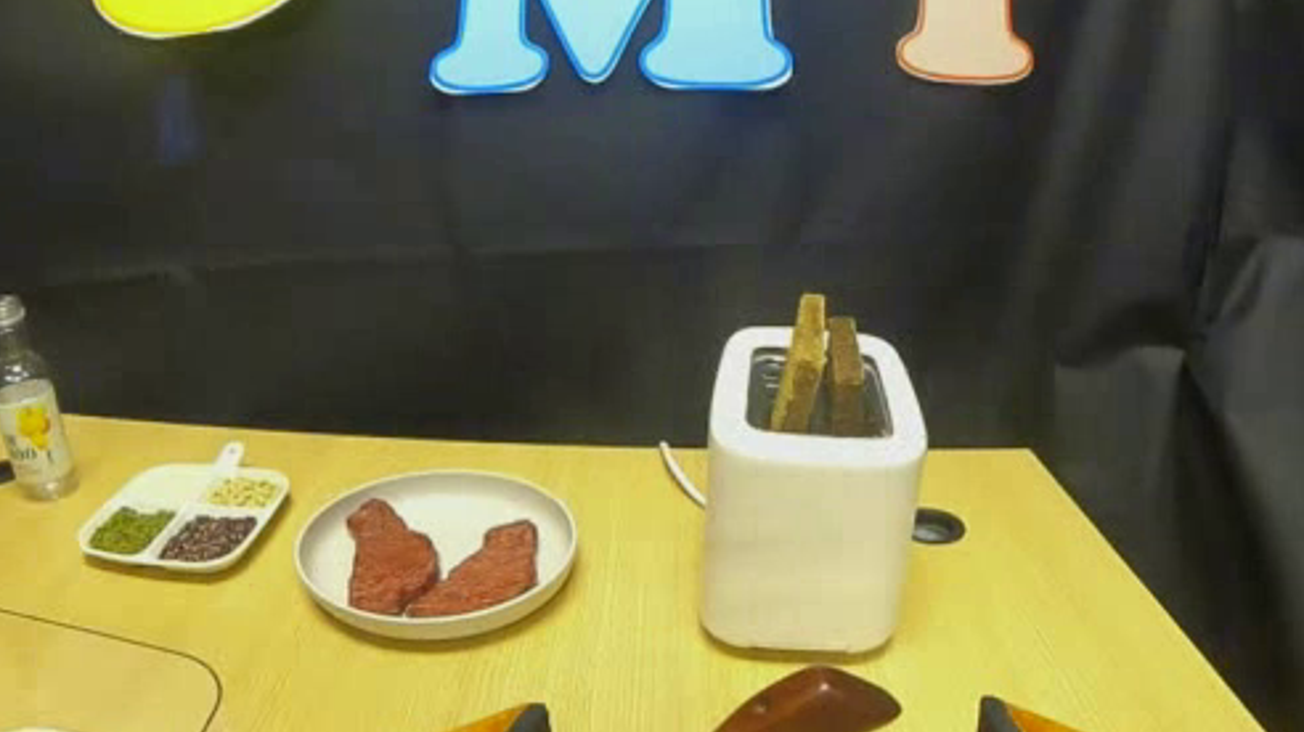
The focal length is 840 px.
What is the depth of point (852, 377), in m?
0.456
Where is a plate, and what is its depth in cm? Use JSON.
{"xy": [438, 552], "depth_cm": 55.7}
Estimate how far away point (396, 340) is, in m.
0.838
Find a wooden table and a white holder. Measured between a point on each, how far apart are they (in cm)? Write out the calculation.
Wooden table: pixel (910, 661), depth ≈ 48.1 cm
White holder: pixel (804, 531), depth ≈ 45.0 cm
Difference across the image ≈ 12.3 cm
Depth difference = 48.1 − 45.0 = 3.1 cm
Straight-line distance = √(difference across the image² + depth difference²) = √(12.3² + 3.1²) = 12.7 cm
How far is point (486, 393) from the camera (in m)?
0.878
